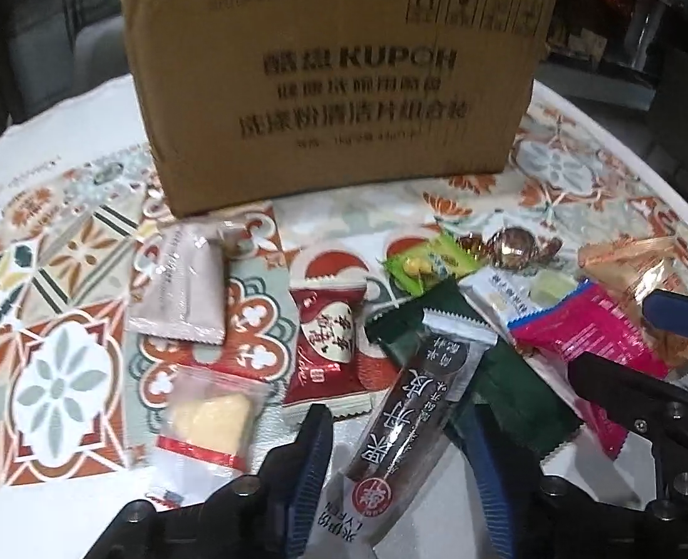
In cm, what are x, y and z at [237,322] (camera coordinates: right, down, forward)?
(-5.0, 1.9, 17.5)

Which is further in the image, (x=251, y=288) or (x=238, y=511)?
(x=251, y=288)

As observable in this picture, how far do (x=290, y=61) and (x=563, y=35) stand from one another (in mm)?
2698

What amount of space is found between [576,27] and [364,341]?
2.805 meters

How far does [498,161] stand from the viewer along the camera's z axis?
0.247m

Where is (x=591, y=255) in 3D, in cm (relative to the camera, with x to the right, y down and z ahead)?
(13.3, -1.6, 17.8)

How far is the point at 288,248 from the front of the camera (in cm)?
20.7

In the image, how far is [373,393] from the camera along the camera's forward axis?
0.497ft

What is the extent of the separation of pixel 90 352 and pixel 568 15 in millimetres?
2867

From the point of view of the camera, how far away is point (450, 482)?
126 millimetres

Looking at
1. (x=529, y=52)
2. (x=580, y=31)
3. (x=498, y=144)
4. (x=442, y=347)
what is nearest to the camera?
(x=442, y=347)

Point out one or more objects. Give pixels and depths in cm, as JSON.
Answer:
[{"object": "round foil candy", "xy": [514, 250], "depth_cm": 18.5}, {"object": "beige sachet", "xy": [185, 285], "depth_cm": 16.8}, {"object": "cardboard box", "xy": [335, 78], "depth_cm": 17.9}, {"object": "long dark brown bar", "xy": [404, 429], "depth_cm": 12.1}, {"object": "green candy", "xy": [429, 266], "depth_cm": 17.8}, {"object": "red packet", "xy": [329, 347], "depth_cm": 14.4}]

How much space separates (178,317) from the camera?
0.542 feet

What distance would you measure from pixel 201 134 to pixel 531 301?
0.193 m

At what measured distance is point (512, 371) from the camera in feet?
0.471

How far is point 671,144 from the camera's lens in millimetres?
981

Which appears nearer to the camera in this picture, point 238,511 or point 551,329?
point 238,511

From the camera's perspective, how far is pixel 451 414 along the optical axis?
0.436 feet
